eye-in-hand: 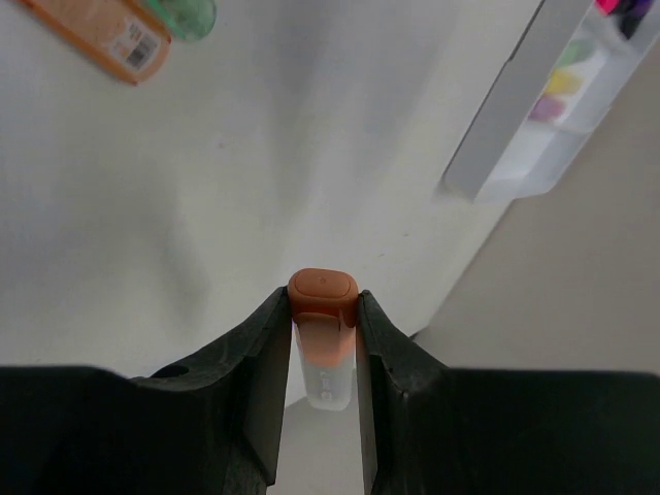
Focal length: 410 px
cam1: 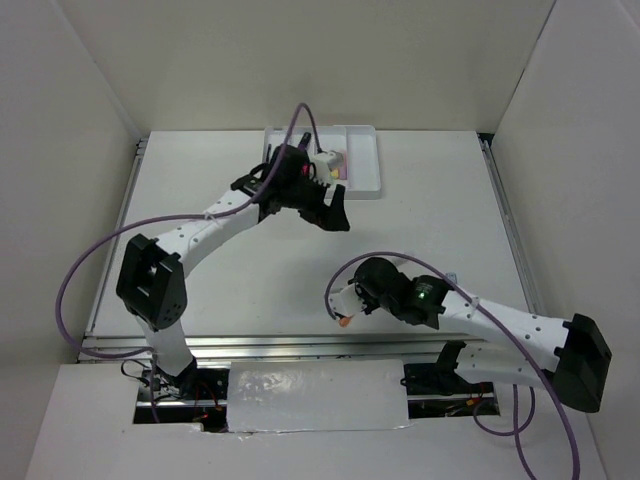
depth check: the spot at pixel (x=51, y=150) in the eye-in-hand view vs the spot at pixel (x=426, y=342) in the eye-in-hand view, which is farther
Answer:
The spot at pixel (x=426, y=342) in the eye-in-hand view is further.
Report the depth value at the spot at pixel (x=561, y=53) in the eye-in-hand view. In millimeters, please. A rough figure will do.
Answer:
Approximately 341 mm.
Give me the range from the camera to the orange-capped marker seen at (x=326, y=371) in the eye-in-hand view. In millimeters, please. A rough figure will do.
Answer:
Somewhere near 174 mm.
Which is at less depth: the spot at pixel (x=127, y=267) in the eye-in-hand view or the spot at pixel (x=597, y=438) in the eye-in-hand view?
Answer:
the spot at pixel (x=597, y=438) in the eye-in-hand view
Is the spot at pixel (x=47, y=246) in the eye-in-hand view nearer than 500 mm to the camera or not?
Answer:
Yes.
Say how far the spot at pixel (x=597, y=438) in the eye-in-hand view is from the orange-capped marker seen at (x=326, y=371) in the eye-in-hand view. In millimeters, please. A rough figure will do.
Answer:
The distance is about 151 mm.
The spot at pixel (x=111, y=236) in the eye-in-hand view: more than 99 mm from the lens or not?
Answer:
Yes.
